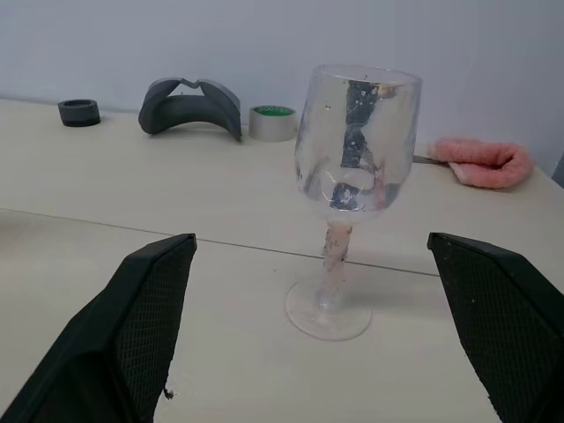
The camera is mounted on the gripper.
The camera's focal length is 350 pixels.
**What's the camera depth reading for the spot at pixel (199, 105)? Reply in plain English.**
Roughly 57.5 cm from the viewpoint.

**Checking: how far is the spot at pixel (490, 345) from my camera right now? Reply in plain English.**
Estimated at 7.5 cm.

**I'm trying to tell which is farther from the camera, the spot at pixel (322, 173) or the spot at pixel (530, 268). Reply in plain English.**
The spot at pixel (322, 173) is the more distant one.

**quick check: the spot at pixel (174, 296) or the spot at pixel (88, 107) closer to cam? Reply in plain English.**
The spot at pixel (174, 296), it seems.

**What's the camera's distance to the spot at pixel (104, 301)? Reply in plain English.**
Its depth is about 6.4 cm.

